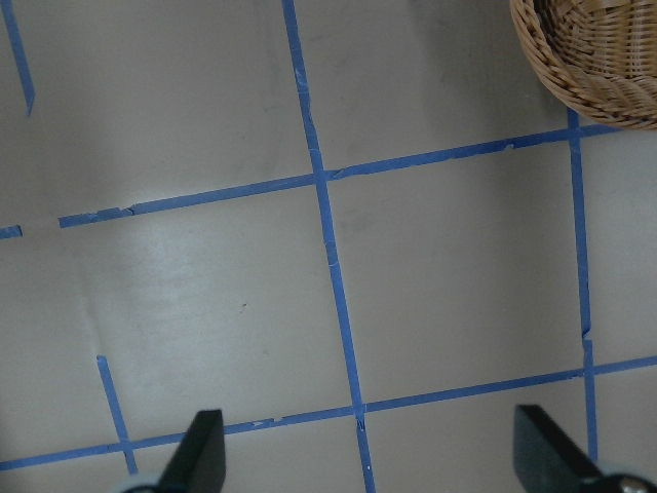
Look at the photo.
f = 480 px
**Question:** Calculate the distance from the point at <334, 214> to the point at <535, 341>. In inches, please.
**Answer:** 9.4in

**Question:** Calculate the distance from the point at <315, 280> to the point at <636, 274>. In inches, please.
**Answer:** 12.4in

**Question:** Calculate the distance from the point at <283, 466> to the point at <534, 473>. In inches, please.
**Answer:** 16.8in

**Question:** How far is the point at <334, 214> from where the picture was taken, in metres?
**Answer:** 0.450m

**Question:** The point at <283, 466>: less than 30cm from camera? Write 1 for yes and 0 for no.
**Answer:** 0

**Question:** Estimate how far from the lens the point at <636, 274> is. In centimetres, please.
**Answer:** 46.6cm

